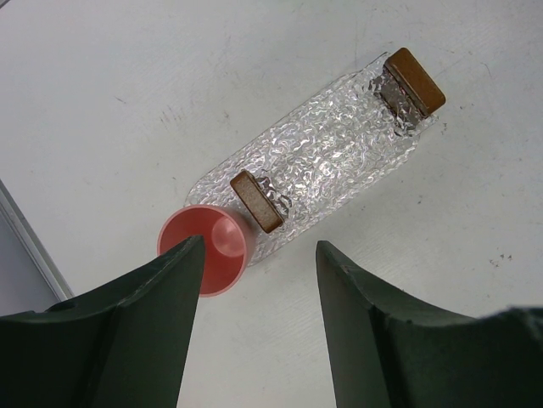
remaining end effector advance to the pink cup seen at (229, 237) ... 0.13 meters
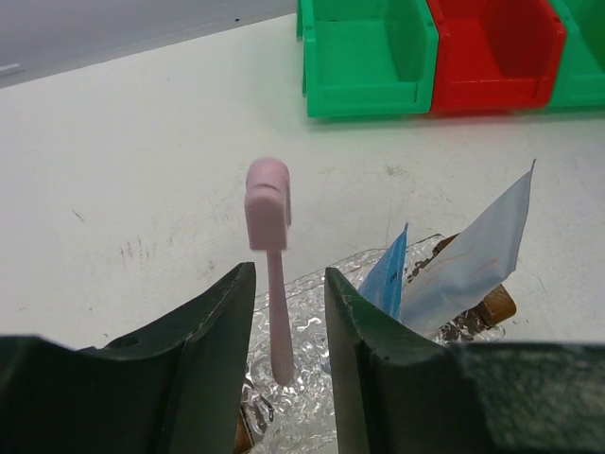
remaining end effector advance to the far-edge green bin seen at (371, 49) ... 0.36 meters
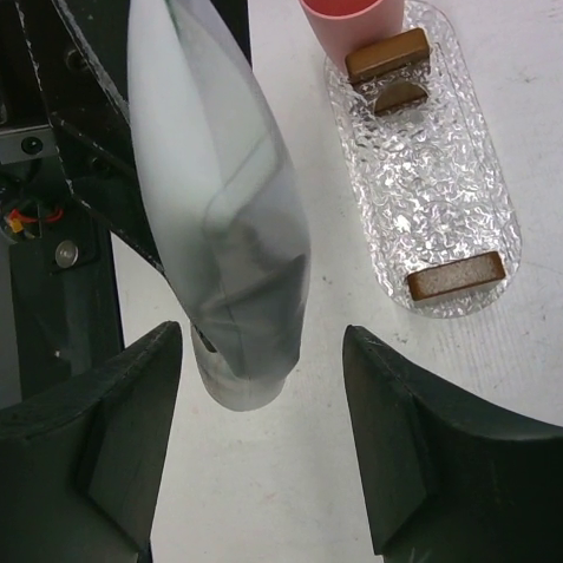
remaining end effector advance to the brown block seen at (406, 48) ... 0.26 meters
